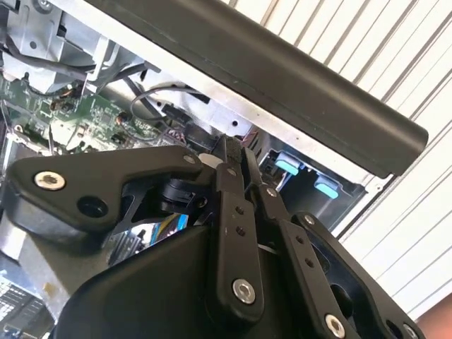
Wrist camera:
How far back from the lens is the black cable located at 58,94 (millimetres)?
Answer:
Along the camera's viewing axis, the black cable located at 58,94 is 336 mm out.
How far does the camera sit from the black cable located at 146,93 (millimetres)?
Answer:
Relative to the camera, the black cable located at 146,93 sits at a depth of 239 mm.
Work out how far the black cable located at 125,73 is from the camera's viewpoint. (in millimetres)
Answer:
The z-distance from the camera to the black cable located at 125,73 is 219 mm.
